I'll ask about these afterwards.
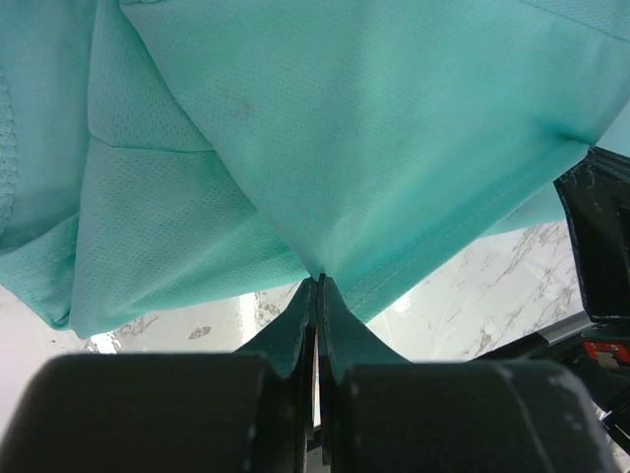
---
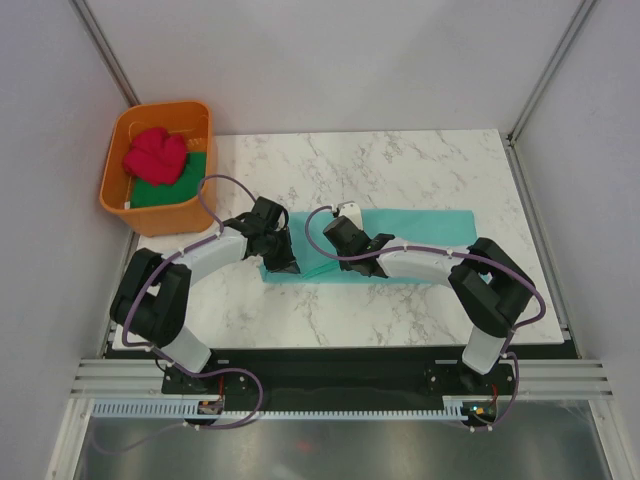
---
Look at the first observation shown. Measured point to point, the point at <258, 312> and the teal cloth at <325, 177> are 8.6 centimetres apart.
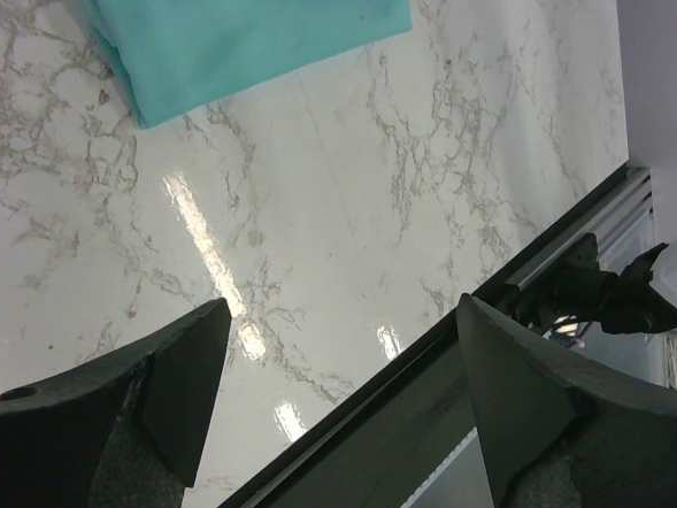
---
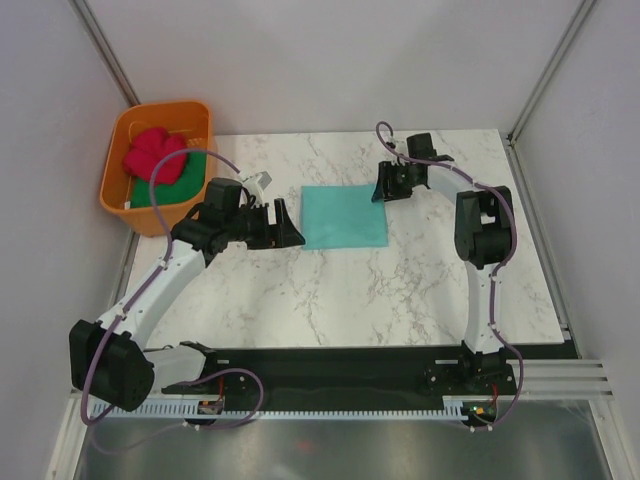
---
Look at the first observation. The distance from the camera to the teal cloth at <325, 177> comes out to 14.1 centimetres.
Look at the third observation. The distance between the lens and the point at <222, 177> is 30.3 centimetres.
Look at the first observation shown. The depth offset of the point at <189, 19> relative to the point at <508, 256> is -17.8 centimetres.
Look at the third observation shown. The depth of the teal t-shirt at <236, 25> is 27.7 centimetres.
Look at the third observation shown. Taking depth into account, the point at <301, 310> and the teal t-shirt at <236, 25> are 20.4 centimetres apart.
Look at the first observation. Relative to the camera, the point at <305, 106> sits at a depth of 12.7 centimetres.
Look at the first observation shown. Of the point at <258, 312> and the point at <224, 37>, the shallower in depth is the point at <224, 37>.
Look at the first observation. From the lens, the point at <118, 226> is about 11.9 centimetres away.
